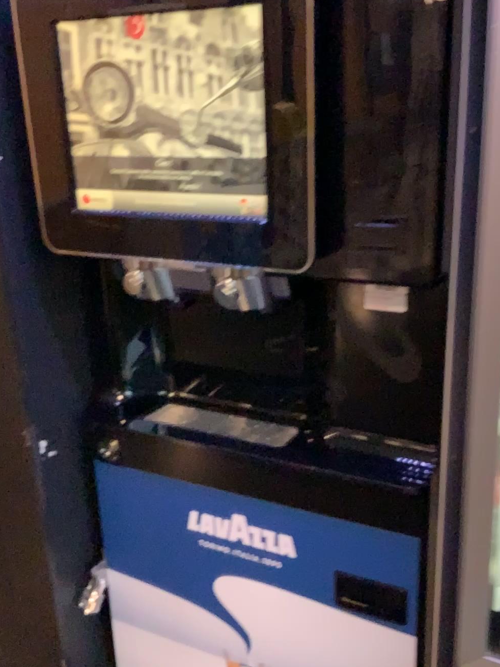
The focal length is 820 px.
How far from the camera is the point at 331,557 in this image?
135cm

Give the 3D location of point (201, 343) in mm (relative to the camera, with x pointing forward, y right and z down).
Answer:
(1507, -89, 18)

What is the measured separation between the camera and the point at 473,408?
1240 mm

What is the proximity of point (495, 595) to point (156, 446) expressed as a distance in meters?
0.63

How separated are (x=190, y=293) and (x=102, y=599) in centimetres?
72

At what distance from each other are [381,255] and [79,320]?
579 mm

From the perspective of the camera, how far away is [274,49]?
3.47 ft

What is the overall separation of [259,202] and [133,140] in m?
0.23

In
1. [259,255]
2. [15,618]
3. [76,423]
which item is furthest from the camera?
[15,618]

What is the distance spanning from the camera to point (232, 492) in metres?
1.41

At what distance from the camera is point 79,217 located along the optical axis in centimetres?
132

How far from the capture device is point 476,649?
1.22 metres

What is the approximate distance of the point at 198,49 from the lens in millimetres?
1151

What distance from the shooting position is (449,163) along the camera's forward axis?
1.16m

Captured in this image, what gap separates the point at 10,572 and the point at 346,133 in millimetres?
1079

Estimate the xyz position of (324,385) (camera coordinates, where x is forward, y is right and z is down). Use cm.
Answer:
(135, 12, 9)

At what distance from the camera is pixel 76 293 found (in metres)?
1.47

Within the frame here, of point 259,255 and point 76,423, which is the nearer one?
point 259,255

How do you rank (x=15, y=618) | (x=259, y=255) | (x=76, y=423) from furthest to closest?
(x=15, y=618) > (x=76, y=423) > (x=259, y=255)

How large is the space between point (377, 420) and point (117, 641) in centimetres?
80

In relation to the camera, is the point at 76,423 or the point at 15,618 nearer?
the point at 76,423

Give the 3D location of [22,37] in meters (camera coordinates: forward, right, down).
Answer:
(1.23, -0.34, -0.44)
